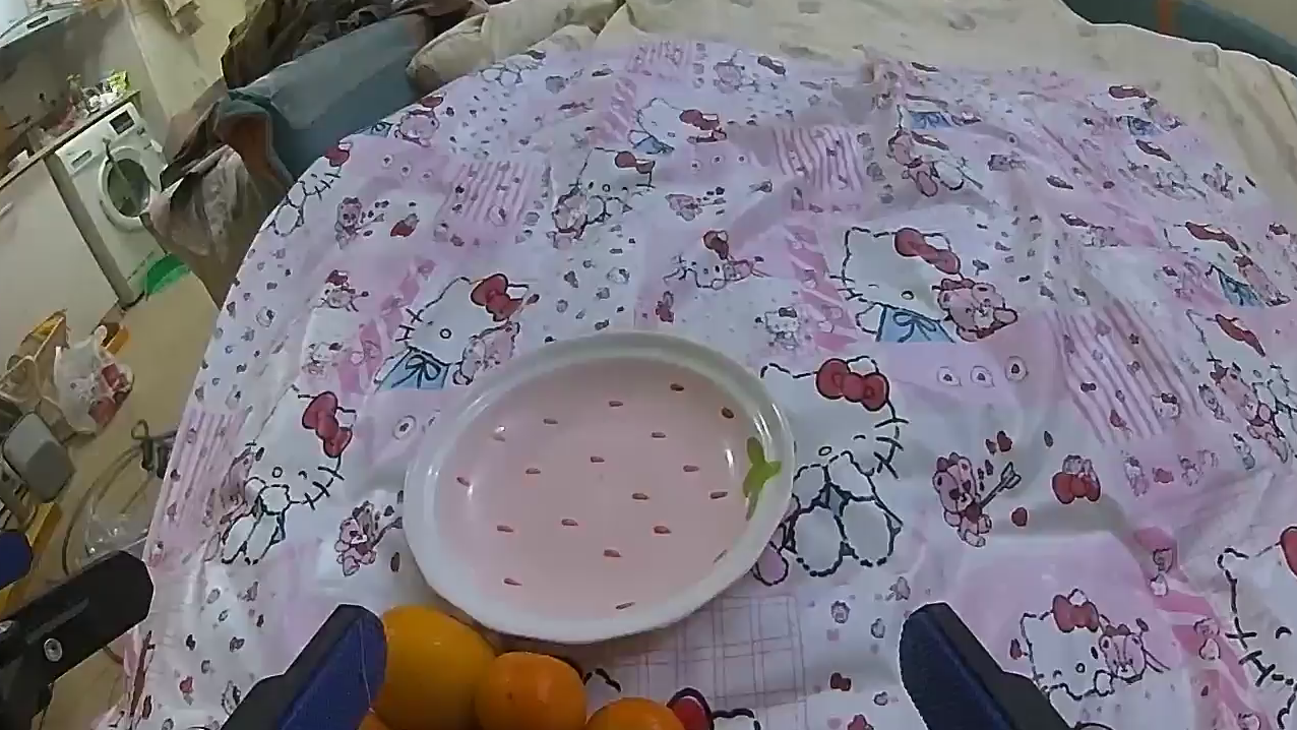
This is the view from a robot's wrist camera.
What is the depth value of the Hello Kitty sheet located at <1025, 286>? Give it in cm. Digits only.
35
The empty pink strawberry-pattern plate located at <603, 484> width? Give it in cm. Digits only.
20
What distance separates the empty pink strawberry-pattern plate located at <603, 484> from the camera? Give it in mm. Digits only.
335
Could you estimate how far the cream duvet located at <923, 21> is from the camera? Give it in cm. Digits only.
88
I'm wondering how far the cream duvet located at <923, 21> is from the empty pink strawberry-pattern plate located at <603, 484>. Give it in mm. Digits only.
1092
